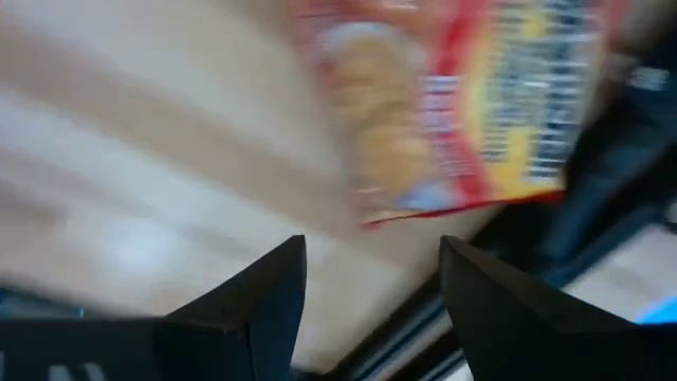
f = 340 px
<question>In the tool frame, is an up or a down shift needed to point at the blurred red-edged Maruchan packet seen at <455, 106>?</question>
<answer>up</answer>
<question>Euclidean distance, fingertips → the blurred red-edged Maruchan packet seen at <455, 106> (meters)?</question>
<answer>0.076</answer>
